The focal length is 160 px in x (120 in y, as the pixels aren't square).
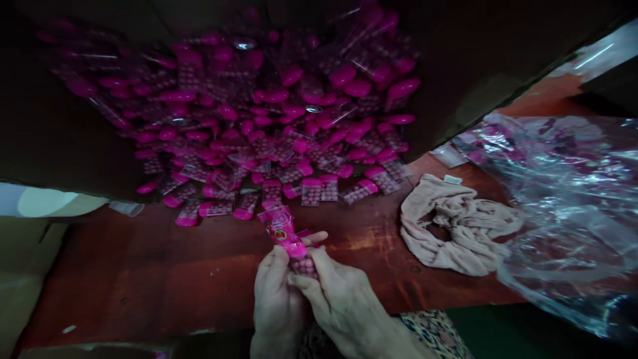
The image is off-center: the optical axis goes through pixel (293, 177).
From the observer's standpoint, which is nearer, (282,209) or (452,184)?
(282,209)

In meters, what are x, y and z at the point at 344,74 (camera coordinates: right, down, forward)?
(0.078, -0.208, 0.238)

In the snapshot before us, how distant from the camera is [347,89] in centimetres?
24.7

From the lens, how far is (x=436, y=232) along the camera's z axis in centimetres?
25.9

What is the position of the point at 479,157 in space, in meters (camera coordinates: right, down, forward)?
(0.349, -0.052, 0.293)

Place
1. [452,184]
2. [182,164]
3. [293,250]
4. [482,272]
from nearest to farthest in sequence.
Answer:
[293,250]
[482,272]
[452,184]
[182,164]

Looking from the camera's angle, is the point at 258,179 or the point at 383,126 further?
the point at 258,179

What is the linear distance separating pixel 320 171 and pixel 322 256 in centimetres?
20.4

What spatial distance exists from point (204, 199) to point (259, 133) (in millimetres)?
223

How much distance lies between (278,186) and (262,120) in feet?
0.58

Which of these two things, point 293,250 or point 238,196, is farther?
point 238,196

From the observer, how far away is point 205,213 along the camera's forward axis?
311 millimetres

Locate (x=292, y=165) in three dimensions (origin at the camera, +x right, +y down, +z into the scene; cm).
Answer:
(-0.1, -3.6, 34.2)

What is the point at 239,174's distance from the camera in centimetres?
31.9

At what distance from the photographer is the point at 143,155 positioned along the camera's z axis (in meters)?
0.33

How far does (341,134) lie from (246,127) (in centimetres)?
18.4

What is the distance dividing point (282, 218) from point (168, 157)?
1.121ft

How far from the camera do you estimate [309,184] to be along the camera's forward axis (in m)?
0.30

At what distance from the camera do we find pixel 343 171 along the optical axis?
1.022 ft

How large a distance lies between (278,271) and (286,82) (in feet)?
1.17

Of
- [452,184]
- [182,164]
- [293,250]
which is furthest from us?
[182,164]

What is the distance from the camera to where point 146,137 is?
288 mm

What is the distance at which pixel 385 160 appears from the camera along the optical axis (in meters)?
0.31
